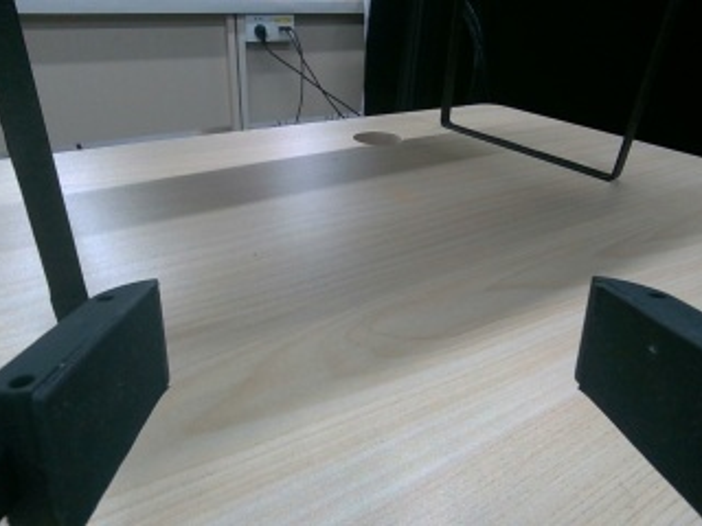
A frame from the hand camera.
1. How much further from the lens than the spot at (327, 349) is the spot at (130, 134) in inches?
43.0
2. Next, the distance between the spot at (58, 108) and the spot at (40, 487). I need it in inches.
54.7
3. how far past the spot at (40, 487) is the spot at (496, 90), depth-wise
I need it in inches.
45.5
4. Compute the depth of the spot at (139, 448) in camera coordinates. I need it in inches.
6.1
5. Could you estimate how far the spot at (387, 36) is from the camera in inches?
53.3
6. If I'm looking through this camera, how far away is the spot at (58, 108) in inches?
46.4
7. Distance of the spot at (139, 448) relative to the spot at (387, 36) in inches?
55.2
